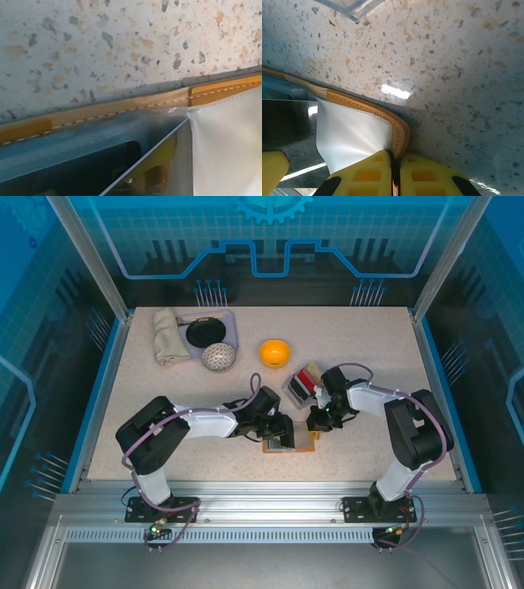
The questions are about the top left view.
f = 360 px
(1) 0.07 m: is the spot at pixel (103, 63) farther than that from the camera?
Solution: Yep
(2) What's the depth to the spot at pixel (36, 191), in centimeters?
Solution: The camera is 8.7 cm from the spot at pixel (36, 191).
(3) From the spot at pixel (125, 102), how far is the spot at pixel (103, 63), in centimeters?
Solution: approx 1.2 cm
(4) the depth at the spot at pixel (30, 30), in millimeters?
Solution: The spot at pixel (30, 30) sits about 82 mm away.
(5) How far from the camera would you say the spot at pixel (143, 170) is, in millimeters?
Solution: The depth is 89 mm.
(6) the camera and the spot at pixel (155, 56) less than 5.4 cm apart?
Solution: Nope
